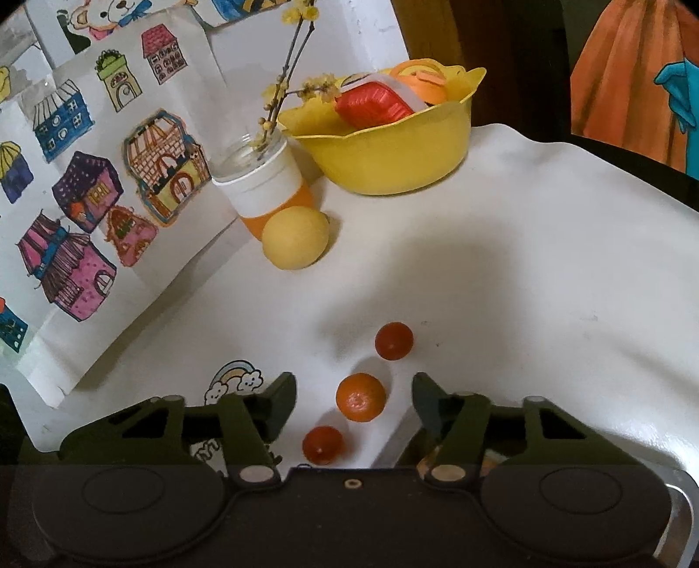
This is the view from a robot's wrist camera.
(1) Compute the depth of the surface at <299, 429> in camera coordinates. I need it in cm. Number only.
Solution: 20.7
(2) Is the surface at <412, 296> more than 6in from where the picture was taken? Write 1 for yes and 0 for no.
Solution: 1
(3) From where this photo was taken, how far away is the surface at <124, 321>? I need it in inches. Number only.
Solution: 11.0
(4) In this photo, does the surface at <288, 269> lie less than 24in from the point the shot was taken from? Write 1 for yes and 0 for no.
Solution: 1
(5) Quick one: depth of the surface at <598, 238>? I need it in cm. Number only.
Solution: 21.6
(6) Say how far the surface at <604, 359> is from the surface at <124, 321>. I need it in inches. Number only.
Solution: 16.3
